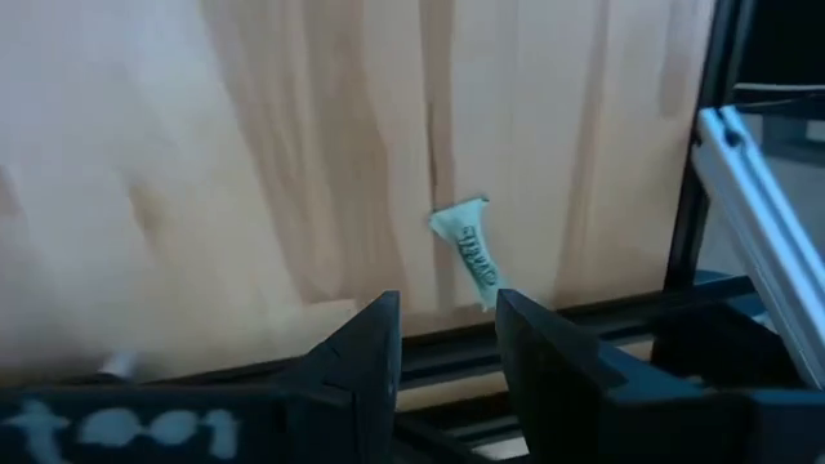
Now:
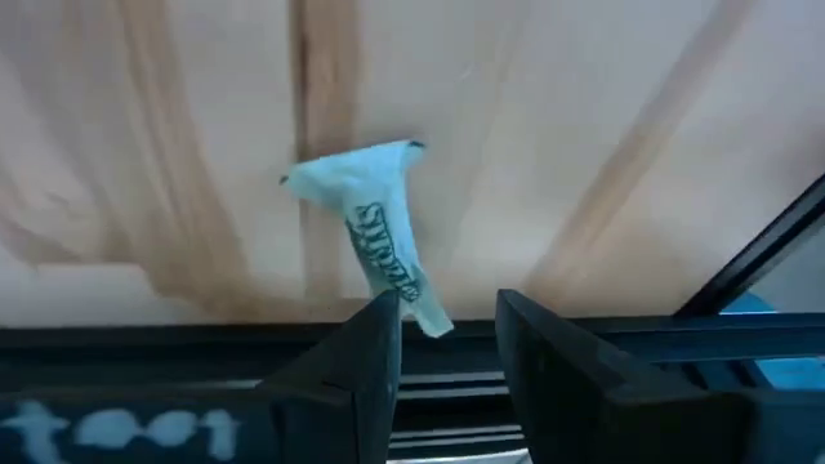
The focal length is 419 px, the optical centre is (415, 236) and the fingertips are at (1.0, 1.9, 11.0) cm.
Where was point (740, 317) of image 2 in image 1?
[708, 284]
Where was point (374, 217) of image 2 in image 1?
[470, 233]
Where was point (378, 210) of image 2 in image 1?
[471, 229]
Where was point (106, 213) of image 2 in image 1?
[344, 265]
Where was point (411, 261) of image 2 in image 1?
[491, 260]
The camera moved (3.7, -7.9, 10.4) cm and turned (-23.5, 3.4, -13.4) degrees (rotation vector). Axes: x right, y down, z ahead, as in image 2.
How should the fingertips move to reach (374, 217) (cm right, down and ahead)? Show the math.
Same point in image 1: (470, 233)
Lens distortion: small
With the camera's turn undone = (470, 233) rotated by (23.5, -3.4, 13.4) degrees = (469, 64)
Disparity in y = 64 - 217 = -153 px
Pixels from centre = 64 - 236 = -172 px
Depth = (focal length * move down - pixels from centre * move ahead) / disparity = (419 * (-7.9) - (-172) * 10.4) / (-153) = (-3310.1 - (-1788.8)) / (-153) = -1521.3 / (-153) = 9.9 cm
Right of the camera = (x - centre x) * depth / focal length = (374 - 415) * 9.9 / 419 = -1.0 cm
Down from the camera = (y - centre y) * depth / focal length = (217 - 236) * 9.9 / 419 = -0.4 cm
Offset = (right, down, depth) - fingertips = (-1.0, -0.4, 9.9) - (1.0, 1.9, 11.0) = (-2.0, -2.3, -1.1) cm
Between the fingers? no
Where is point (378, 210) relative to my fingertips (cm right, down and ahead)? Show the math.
Same point in image 1: (471, 229)
Lens distortion: small
With the camera's turn undone = (471, 229) rotated by (23.5, -3.4, 13.4) degrees = (471, 60)
Disparity in y = 60 - 210 = -150 px
Pixels from centre = 60 - 236 = -176 px
Depth = (focal length * move down - pixels from centre * move ahead) / disparity = (419 * (-7.9) - (-176) * 10.4) / (-150) = (-3310.1 - (-1830.4)) / (-150) = -1479.7 / (-150) = 9.9 cm
Right of the camera = (x - centre x) * depth / focal length = (378 - 415) * 9.9 / 419 = -0.9 cm
Down from the camera = (y - centre y) * depth / focal length = (210 - 236) * 9.9 / 419 = -0.6 cm
Offset = (right, down, depth) - fingertips = (-0.9, -0.6, 9.9) - (1.0, 1.9, 11.0) = (-1.9, -2.5, -1.1) cm
Between the fingers? no
